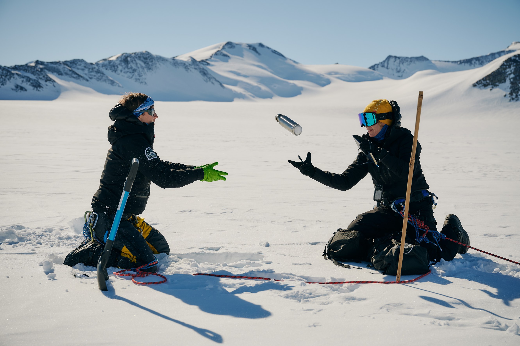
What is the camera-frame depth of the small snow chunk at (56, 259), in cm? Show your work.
Opposite edges: (47, 255), (63, 262)
Real size across the line of sight ~ 16.5 cm
Apparent size = sqrt((63 - 47)**2 + (262 - 255)**2) = 17 px
Focal length ~ 370 px
Depth = focal length * real size / apparent size = 370 * 16.5 / 17 = 359.1 cm
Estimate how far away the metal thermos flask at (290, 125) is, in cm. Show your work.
Opposite edges: (275, 115), (301, 132)
Real size across the line of sight ~ 31.2 cm
Apparent size = sqrt((301 - 275)**2 + (132 - 115)**2) = 31 px
Depth = focal length * real size / apparent size = 370 * 31.2 / 31 = 372.4 cm
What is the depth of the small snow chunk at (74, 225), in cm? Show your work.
Opposite edges: (76, 217), (76, 234)
Real size across the line of sight ~ 20.7 cm
Apparent size = 234 - 217 = 17 px
Depth = focal length * real size / apparent size = 370 * 20.7 / 17 = 450.5 cm
